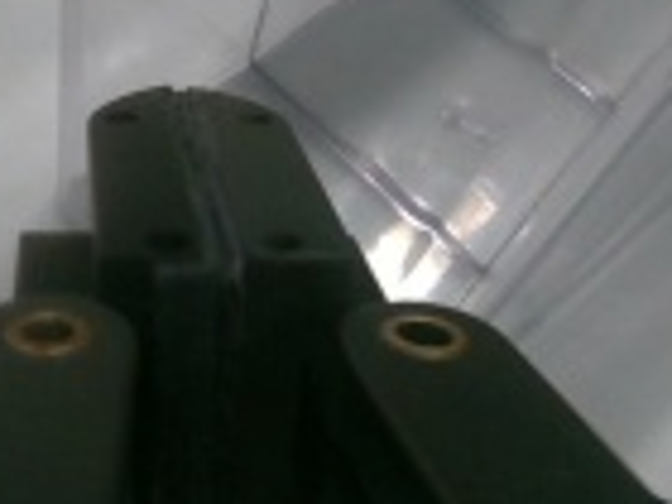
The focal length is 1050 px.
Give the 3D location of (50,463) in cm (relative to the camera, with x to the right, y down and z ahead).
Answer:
(-1.8, 1.4, 6.5)

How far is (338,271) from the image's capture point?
0.09m

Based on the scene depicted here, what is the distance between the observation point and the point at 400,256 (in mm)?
159

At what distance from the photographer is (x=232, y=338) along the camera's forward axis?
0.09 metres

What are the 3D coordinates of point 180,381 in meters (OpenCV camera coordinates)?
(-0.013, 0.011, 0.087)

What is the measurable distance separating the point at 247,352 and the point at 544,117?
108mm

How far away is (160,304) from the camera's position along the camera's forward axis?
85mm

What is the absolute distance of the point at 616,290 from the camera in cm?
16.2

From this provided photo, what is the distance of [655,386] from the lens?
155 millimetres

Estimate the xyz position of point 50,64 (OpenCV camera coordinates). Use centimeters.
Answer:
(-4.5, -3.0, 16.1)

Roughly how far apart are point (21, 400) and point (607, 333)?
0.11m

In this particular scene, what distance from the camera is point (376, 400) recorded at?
76 mm

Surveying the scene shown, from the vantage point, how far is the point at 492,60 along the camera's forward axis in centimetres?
18.9

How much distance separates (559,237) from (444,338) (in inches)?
3.37

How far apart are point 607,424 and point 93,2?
0.10 meters

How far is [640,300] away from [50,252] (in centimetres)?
9.7

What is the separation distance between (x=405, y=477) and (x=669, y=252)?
0.11 metres

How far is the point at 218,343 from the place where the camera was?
8.8 cm
